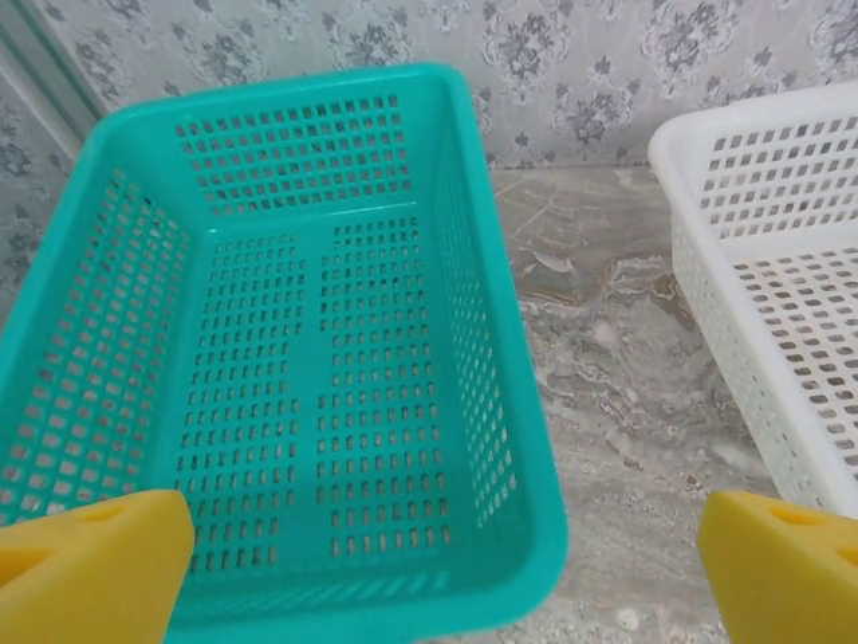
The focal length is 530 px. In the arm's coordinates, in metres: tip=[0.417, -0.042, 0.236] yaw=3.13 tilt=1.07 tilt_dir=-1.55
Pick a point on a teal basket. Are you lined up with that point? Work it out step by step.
Teal basket: pixel (263, 325)
Where the gripper would land if lowered straight down: (466, 607)
Gap right in the picture ≈ -0.144 m
Gap up in the picture ≈ 0.195 m
Picture right, in the arm's axes = (cos(yaw), sin(yaw)) = (cos(3.13), sin(3.13)) = (-1.000, 0.012)
Picture up, in the arm's axes = (-sin(yaw), cos(yaw)) = (-0.012, -1.000)
Move = gap right × picture right + gap up × picture up = -0.144 × (-1.000, 0.012) + 0.195 × (-0.012, -1.000) = (0.142, -0.197) m
Target = tip + move = (0.417, -0.042) + (0.142, -0.197) = (0.559, -0.239) m
Distance to move = √(0.142² + (-0.197)²) = 0.243 m
Lined up (within 0.02 m)? 0.243 ≥ 0.02, so no
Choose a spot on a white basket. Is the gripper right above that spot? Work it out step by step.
White basket: pixel (758, 173)
Where the gripper would land if lowered straight down: (466, 607)
Gap right in the picture ≈ 0.203 m
Gap up in the picture ≈ 0.260 m
Picture right, in the arm's axes = (cos(yaw), sin(yaw)) = (cos(3.13), sin(3.13)) = (-1.000, 0.012)
Picture up, in the arm's axes = (-sin(yaw), cos(yaw)) = (-0.012, -1.000)
Move = gap right × picture right + gap up × picture up = 0.203 × (-1.000, 0.012) + 0.260 × (-0.012, -1.000) = (-0.206, -0.258) m
Target = tip + move = (0.417, -0.042) + (-0.206, -0.258) = (0.211, -0.300) m
Distance to move = √((-0.206)² + (-0.258)²) = 0.330 m
Lined up (within 0.02 m)? 0.330 ≥ 0.02, so no
